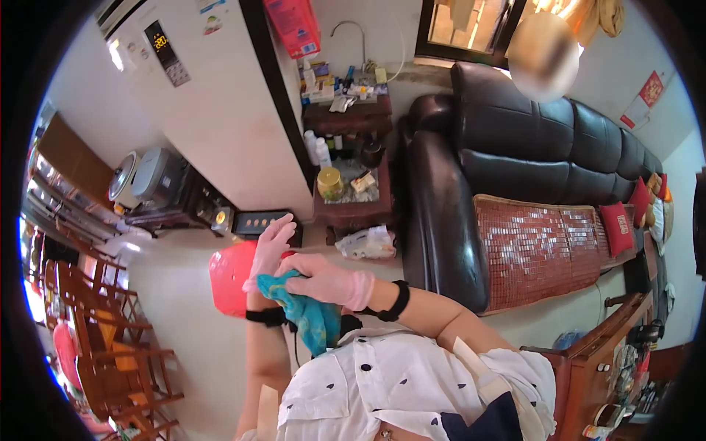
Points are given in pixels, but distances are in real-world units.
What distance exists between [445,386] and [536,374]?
10.5cm

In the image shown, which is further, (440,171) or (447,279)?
(440,171)

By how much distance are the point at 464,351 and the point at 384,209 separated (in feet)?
2.413

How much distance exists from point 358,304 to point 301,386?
150 millimetres

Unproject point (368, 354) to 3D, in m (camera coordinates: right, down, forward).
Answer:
(0.002, 0.175, 0.269)

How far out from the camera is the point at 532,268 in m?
0.919

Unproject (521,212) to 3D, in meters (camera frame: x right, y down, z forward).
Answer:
(0.835, -0.059, 1.013)

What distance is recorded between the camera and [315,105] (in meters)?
0.766

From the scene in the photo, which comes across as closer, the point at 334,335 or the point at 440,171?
the point at 334,335

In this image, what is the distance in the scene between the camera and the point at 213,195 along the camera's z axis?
3.664ft

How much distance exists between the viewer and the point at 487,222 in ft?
3.240

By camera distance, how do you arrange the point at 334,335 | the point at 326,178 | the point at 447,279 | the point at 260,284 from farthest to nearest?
the point at 326,178
the point at 447,279
the point at 334,335
the point at 260,284

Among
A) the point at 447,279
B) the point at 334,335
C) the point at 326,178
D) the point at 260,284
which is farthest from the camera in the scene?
the point at 326,178

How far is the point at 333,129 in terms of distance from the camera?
2.726 ft

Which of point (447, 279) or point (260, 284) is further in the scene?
point (447, 279)

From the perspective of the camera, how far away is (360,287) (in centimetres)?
32.1

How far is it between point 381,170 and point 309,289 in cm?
78.6

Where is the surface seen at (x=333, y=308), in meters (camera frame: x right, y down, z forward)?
(-0.055, 0.142, 0.359)

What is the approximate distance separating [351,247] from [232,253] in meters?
0.572

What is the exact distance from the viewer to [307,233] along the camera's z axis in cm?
133.4

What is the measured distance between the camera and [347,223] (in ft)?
3.187

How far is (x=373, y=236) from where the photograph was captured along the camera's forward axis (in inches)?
43.14

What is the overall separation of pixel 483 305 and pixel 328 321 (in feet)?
2.065
